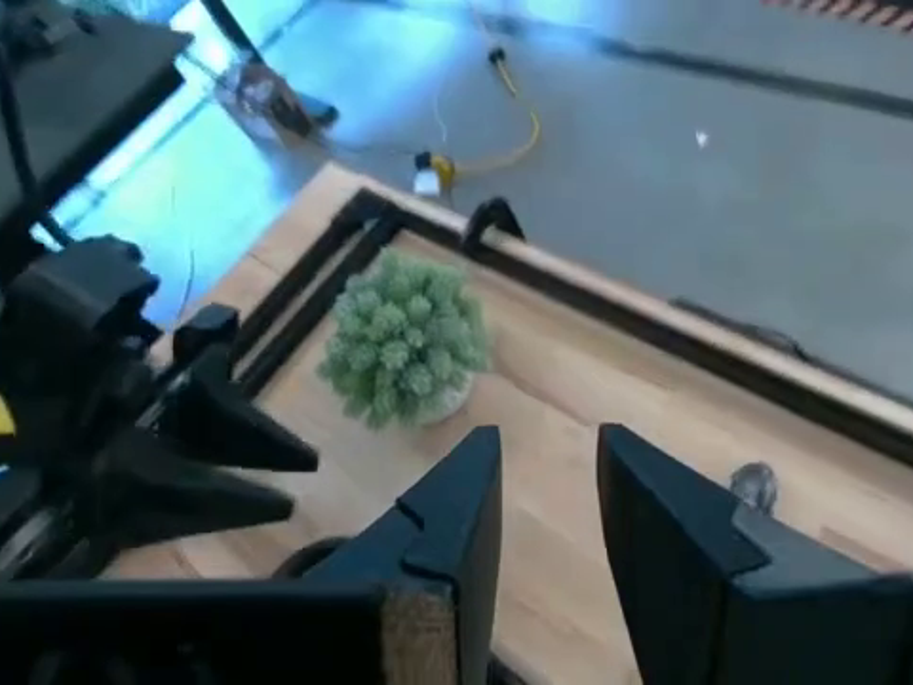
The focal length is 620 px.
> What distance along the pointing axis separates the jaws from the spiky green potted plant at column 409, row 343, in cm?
36.4
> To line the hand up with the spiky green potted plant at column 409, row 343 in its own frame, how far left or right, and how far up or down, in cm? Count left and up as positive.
8.0, -11.6
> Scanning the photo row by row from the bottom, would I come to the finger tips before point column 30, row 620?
no
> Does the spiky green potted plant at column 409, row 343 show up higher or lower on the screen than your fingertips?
higher
